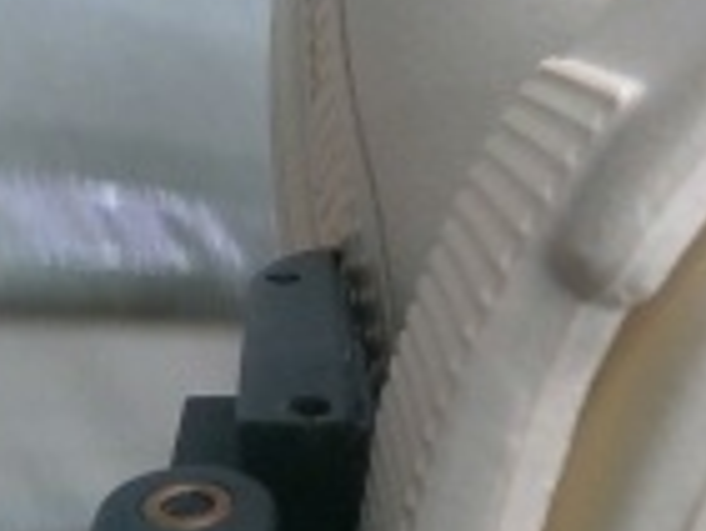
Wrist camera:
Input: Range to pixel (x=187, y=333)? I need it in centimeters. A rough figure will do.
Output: 41 centimeters.
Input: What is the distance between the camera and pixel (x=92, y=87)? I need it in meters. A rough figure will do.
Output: 0.45 meters.
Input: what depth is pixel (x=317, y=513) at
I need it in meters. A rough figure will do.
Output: 0.08 meters.
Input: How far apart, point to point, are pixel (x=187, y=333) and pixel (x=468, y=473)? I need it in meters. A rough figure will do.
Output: 0.35 meters.
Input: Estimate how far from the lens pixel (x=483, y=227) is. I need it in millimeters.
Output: 70 millimeters.
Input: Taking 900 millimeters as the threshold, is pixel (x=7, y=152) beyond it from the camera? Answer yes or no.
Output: No.
